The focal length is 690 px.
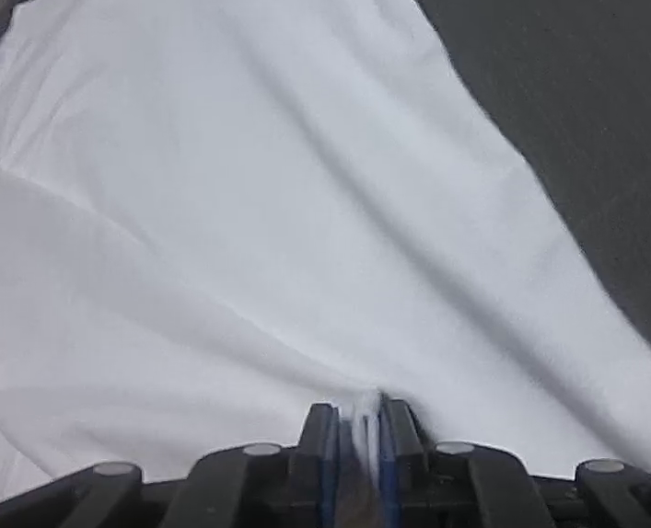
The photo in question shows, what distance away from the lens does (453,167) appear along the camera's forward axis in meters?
0.16

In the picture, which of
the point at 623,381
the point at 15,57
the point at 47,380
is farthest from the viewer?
the point at 15,57

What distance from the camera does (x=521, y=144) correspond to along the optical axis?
0.15 metres

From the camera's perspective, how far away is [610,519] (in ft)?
0.24

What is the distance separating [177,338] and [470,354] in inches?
4.10

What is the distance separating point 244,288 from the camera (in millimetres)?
198

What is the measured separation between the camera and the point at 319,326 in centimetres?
17.3

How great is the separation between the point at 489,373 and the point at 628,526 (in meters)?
0.07

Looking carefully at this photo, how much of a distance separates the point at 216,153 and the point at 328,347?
0.297ft

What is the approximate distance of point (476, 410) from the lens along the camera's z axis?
137mm

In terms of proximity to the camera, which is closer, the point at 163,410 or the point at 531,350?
the point at 531,350

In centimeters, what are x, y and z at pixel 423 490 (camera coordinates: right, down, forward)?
(1.4, 3.3, 9.5)

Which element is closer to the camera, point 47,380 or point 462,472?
point 462,472

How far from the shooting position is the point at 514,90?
0.15 metres

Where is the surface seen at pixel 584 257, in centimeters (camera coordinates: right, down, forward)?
(5.0, -0.1, 12.9)

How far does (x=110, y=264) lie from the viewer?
0.26 m
